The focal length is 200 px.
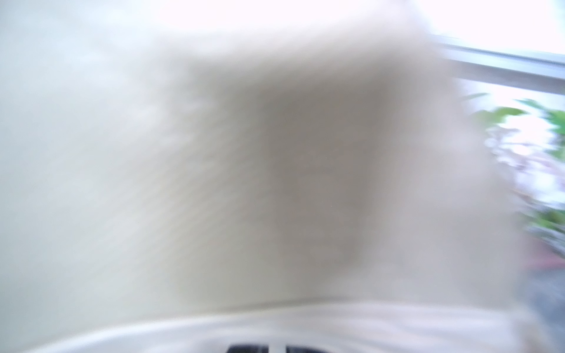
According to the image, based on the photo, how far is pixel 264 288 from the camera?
0.104 m

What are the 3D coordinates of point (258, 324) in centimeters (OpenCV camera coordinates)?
(-0.6, 4.6, 6.7)

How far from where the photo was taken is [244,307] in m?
0.100

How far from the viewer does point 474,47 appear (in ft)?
1.106

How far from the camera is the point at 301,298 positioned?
110 mm

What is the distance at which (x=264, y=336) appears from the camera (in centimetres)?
13.6

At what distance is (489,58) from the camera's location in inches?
13.17

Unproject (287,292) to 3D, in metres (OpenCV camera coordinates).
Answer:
(0.006, 0.057, 0.106)

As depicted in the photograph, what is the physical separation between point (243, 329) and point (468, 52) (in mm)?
502

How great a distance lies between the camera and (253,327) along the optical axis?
6.6 centimetres

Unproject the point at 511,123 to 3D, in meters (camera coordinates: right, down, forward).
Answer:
(0.231, -0.050, 0.195)

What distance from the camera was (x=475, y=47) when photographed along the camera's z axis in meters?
0.337

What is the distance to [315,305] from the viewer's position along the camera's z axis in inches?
4.17
